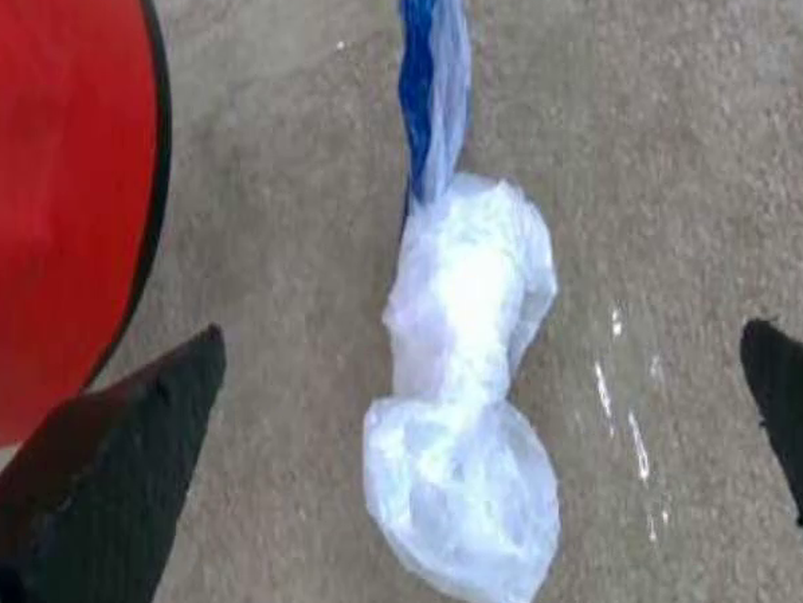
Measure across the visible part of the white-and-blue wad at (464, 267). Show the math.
True span ≈ 6.1 cm
Endpoints: (397, 268), (555, 267)
Span in pixels = √((555 - 397)² + (268 - 267)²) = 158 px
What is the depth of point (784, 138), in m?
0.256
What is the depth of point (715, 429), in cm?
24.6
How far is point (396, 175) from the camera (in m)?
0.312
